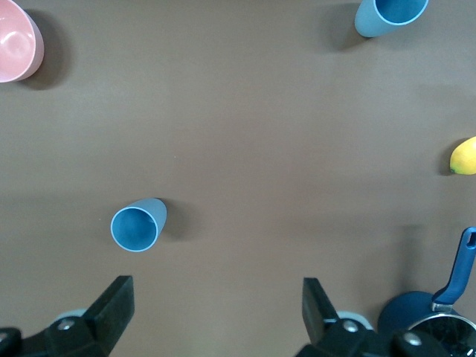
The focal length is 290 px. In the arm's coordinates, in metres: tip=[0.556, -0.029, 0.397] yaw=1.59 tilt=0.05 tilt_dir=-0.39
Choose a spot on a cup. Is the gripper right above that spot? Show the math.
Cup: at (137, 224)
Where the gripper would land: (236, 177)
Offset right in the picture ≈ -0.184 m
Offset up in the picture ≈ -0.083 m
Picture right, in the arm's axes = (cos(yaw), sin(yaw)) = (cos(1.59), sin(1.59)) = (-0.019, 1.000)
Picture up, in the arm's axes = (-sin(yaw), cos(yaw)) = (-1.000, -0.019)
Move = offset right × picture right + offset up × picture up = -0.184 × (-0.019, 1.000) + (-0.083) × (-1.000, -0.019) = (0.086, -0.182) m
Goal = tip + move = (0.556, -0.029) + (0.086, -0.182) = (0.642, -0.211) m
Length of the move = √(0.086² + (-0.182)²) = 0.201 m
Lined up (within 0.02 m)? 0.201 ≥ 0.02, so no
